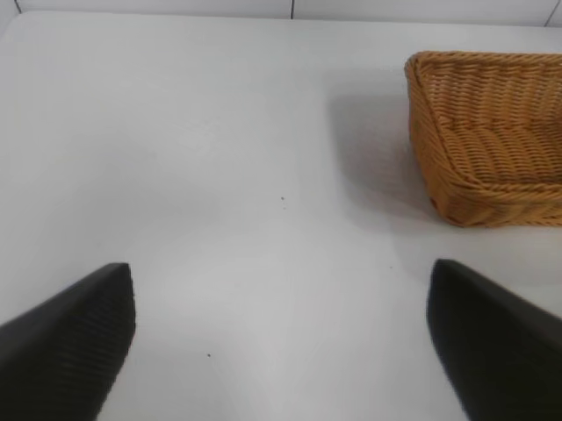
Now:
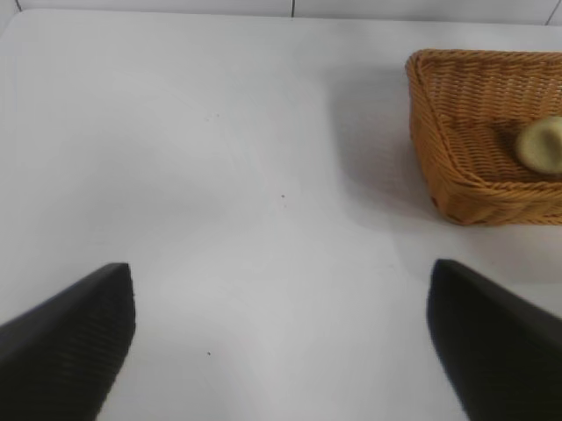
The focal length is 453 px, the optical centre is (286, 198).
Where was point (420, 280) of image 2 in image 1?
[419, 281]
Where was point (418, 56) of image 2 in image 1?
[417, 58]
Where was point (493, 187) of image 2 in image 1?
[491, 188]
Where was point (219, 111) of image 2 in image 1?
[218, 113]
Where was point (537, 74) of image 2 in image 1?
[536, 76]
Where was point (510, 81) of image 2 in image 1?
[509, 82]
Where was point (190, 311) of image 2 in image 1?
[189, 313]
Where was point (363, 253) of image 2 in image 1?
[363, 254]
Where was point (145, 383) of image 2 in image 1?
[144, 385]
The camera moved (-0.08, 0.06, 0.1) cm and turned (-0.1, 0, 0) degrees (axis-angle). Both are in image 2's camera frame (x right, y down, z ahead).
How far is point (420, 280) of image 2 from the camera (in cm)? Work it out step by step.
In image 1: (419, 281)
Lens distortion: small
Corrected for the turn = (419, 281) rotated by (0.1, 0, 0) degrees = (419, 280)
Parallax in x = 419 - 420 = -1 px, too small to triangulate
Estimated depth ~ 40.6 cm
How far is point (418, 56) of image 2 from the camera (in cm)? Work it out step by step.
In image 1: (417, 58)
Lens distortion: small
Corrected for the turn = (417, 58) rotated by (0.1, 0, 0) degrees = (417, 57)
Parallax in x = 417 - 418 = -1 px, too small to triangulate
Estimated depth ~ 48.3 cm
